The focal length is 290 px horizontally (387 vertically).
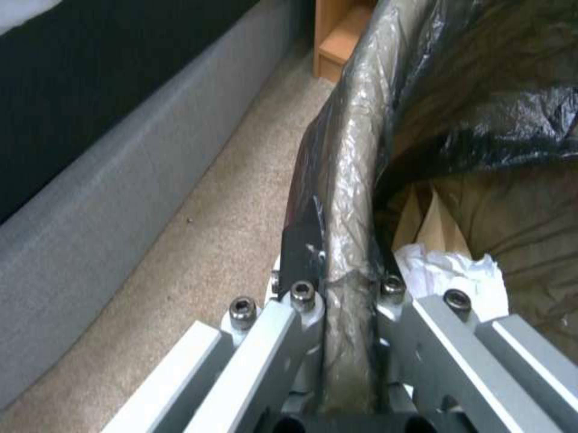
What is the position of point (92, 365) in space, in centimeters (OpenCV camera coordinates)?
(-30.3, 17.1, 44.5)

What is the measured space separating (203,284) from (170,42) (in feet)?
0.967

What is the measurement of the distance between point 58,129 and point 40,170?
0.044 meters

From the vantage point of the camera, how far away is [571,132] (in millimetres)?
188

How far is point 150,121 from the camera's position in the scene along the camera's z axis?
43.9 centimetres

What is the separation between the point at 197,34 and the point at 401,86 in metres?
0.445

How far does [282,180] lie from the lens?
606 mm

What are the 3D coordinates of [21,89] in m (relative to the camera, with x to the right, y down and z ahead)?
(-0.279, -0.101, 0.301)

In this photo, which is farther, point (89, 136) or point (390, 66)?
point (89, 136)

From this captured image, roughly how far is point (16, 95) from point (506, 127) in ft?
1.475

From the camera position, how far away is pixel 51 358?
0.430 m

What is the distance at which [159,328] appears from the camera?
47.5cm

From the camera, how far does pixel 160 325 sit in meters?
0.477

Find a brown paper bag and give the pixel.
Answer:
(431, 219)

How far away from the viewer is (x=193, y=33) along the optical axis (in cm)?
46.1

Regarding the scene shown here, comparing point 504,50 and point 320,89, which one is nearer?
point 504,50

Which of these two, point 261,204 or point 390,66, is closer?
point 390,66

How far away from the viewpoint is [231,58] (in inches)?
22.21
